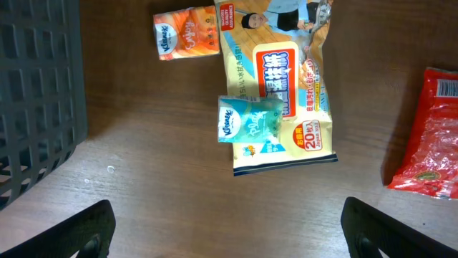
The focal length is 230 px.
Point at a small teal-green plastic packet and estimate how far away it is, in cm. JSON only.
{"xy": [250, 115], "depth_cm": 26.0}
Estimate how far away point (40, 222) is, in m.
0.398
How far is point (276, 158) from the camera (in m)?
0.309
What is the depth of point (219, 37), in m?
0.270
